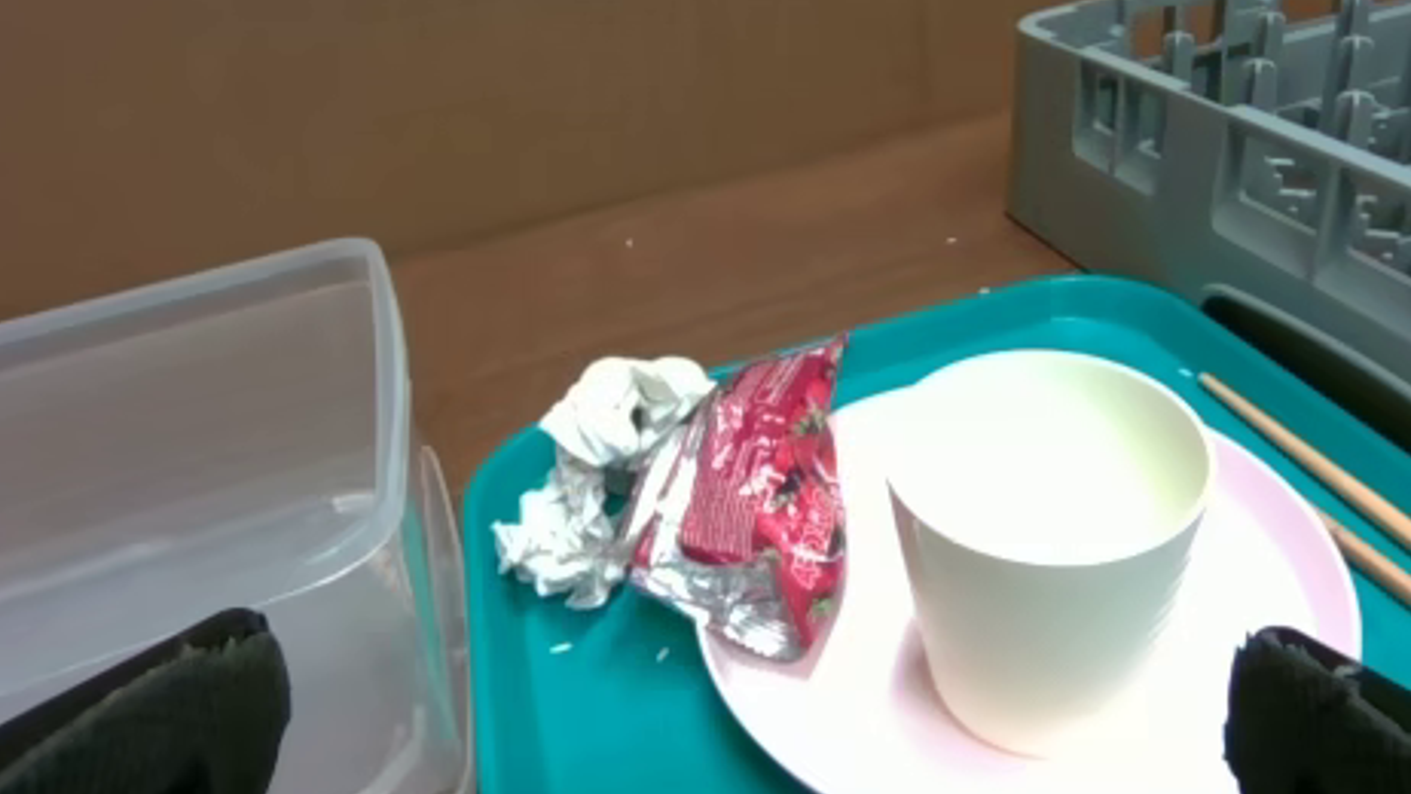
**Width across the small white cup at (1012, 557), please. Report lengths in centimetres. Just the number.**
6.4

